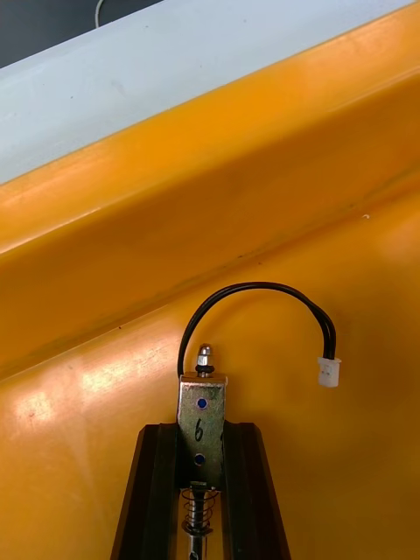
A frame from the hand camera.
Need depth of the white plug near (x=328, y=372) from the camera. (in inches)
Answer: 4.5 inches.
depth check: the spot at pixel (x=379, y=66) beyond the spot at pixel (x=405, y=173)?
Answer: No.
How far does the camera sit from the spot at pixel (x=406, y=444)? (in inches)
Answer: 4.2 inches.
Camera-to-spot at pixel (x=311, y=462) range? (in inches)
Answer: 4.3 inches.
